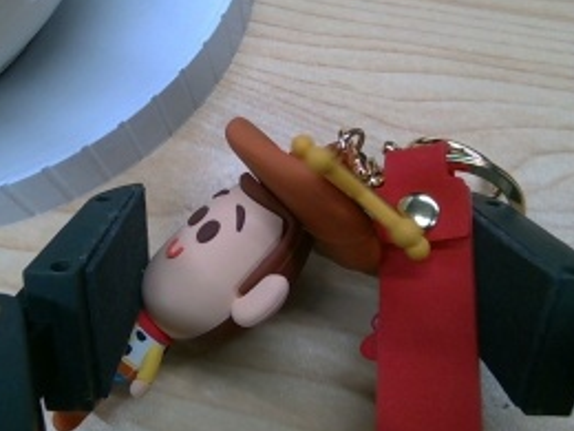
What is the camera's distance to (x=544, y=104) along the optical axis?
0.128 metres

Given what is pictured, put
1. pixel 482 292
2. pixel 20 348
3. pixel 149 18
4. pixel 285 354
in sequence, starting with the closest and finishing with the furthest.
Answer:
1. pixel 20 348
2. pixel 482 292
3. pixel 285 354
4. pixel 149 18

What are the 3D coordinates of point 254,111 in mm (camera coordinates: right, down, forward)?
(-9, -28, 129)

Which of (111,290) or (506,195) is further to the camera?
(506,195)

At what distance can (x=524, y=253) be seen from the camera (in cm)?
7.2

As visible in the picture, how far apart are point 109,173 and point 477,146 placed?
0.307 ft

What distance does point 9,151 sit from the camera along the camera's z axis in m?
0.109

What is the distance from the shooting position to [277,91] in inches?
5.18

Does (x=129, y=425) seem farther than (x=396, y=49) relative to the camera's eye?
No

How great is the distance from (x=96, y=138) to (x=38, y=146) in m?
0.014

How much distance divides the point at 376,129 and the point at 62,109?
3.12 inches

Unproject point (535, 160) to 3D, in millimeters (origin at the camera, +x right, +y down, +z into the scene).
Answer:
(61, -14, 122)

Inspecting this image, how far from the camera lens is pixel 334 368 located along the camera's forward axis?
103 millimetres

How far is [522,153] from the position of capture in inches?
4.84

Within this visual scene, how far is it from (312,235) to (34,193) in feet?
0.232

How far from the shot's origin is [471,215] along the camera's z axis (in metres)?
0.083

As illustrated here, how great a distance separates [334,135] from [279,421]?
0.228 feet

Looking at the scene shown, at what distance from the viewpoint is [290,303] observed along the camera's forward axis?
0.356ft

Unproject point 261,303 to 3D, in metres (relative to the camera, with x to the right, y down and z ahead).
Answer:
(-0.004, 0.015, 0.081)

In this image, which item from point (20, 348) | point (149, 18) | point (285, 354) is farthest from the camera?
point (149, 18)

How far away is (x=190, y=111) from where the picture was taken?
0.127 metres

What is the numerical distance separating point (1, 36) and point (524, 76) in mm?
128

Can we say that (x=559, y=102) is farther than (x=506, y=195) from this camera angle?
Yes
